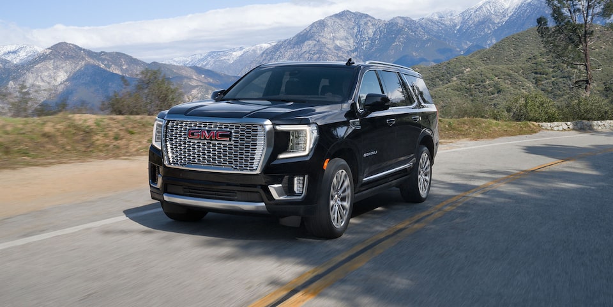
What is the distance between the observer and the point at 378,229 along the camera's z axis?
22.3 feet

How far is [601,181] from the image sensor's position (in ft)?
37.4

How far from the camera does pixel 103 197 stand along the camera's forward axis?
8977 millimetres

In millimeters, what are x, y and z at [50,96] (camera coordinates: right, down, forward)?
(-7373, -1629, 16938)

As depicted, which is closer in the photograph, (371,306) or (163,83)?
(371,306)

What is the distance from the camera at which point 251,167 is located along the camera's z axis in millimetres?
5641

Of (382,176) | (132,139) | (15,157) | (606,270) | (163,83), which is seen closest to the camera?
(606,270)

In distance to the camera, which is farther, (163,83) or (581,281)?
(163,83)

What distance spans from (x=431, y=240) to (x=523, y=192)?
4121 mm

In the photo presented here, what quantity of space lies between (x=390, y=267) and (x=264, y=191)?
1379mm

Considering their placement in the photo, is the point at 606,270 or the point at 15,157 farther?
the point at 15,157

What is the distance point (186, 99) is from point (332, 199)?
651 inches

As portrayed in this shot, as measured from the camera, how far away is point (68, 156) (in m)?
13.4

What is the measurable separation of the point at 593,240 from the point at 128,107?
1536 cm

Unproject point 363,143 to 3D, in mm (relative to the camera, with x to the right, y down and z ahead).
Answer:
(647, -113, 6723)

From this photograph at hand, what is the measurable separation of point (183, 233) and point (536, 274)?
3.57m

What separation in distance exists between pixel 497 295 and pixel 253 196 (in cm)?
237

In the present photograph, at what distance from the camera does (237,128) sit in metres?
5.70

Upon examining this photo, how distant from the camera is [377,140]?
23.3 feet

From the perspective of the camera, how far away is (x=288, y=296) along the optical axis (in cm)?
437

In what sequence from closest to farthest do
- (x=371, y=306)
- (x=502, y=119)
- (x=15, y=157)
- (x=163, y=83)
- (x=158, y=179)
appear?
1. (x=371, y=306)
2. (x=158, y=179)
3. (x=15, y=157)
4. (x=163, y=83)
5. (x=502, y=119)

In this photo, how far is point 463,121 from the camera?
1070 inches

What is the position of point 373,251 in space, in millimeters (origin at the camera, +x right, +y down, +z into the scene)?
(663, 958, 5781)
